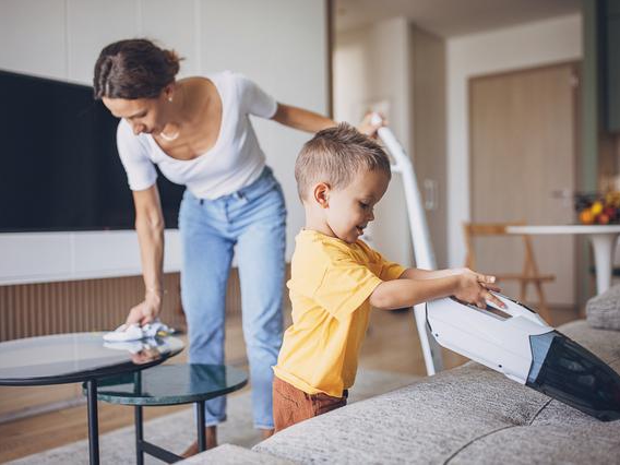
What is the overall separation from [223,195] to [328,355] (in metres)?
0.76

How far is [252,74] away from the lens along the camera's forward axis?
3.55m

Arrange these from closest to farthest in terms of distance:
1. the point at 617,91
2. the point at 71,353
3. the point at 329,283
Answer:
the point at 329,283
the point at 71,353
the point at 617,91

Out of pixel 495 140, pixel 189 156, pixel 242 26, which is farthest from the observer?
pixel 495 140

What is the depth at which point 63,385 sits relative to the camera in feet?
8.61

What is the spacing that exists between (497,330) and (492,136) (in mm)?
5413

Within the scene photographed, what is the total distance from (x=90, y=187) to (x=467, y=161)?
428 cm

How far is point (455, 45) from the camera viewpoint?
20.7 feet

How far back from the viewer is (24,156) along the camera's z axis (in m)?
2.57

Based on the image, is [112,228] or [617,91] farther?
[617,91]

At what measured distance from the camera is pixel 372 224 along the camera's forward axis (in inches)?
226

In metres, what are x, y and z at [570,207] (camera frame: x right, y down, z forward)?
(2.35, -0.22, 5.70)

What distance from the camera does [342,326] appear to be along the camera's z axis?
45.6 inches

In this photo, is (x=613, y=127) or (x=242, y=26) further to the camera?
(x=613, y=127)

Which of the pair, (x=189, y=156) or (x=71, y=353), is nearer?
(x=71, y=353)

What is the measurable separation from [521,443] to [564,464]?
0.08 meters

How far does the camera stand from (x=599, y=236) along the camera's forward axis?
346 centimetres

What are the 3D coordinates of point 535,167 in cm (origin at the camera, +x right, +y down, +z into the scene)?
(210, -61, 589)

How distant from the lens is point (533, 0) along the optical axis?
17.1 ft

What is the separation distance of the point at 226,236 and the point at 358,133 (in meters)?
0.72

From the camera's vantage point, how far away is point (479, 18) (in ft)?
18.5

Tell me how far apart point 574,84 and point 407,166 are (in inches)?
185

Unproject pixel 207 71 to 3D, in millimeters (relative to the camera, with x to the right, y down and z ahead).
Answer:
(-532, -840, 3300)
